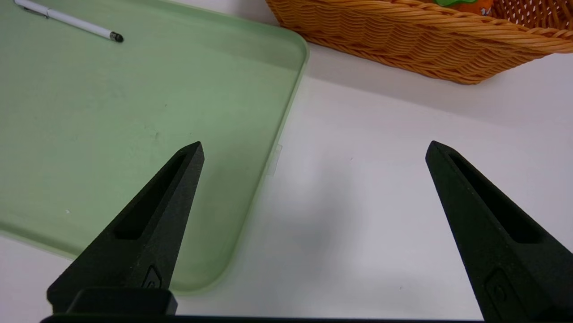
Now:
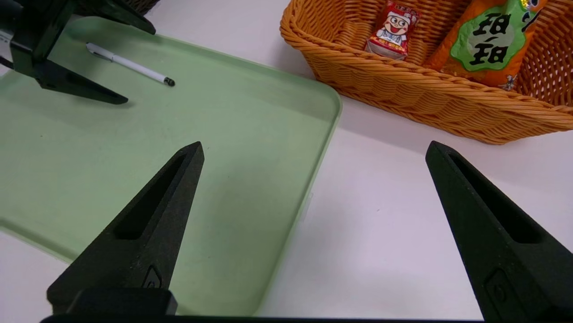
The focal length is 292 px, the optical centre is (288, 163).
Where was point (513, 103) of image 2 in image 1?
[488, 28]
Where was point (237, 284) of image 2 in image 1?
[204, 245]
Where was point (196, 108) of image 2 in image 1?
[148, 64]
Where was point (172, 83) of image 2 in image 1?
[119, 39]
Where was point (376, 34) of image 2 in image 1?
out of view
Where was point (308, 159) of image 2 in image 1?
[274, 111]
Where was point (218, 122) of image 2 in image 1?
[174, 77]
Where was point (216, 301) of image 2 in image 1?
[182, 264]
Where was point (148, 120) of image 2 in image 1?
[95, 80]
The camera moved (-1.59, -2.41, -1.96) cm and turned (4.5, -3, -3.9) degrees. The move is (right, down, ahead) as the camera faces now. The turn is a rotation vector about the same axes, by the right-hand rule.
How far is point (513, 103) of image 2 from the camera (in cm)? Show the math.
In image 1: (488, 28)
Lens distortion: small
Corrected for the turn = (488, 28) rotated by (-4.5, 3, 3.9) degrees = (513, 65)
Parallax in y = 65 − 103 = -38 px
Pixels from centre = 65 − 163 = -98 px
Depth = (focal length × move down − pixels from centre × move ahead) ÷ parallax = (292 × (-2.41) − (-98) × (-1.96)) ÷ (-38) = (-703.72 − 192.08) ÷ (-38) = -895.8 ÷ (-38) = 23.6 cm
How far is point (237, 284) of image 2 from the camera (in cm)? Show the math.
In image 1: (204, 245)
Lens distortion: small
Corrected for the turn = (204, 245) rotated by (-4.5, 3, 3.9) degrees = (212, 263)
Parallax in x = 212 − 237 = -25 px
Pixels from centre = 212 − 288 = -76 px
Depth = (focal length × move right − pixels from centre × move ahead) ÷ parallax = (292 × (-1.59) − (-76) × (-1.96)) ÷ (-25) = (-464.28 − 148.96) ÷ (-25) = -613.24 ÷ (-25) = 24.5 cm
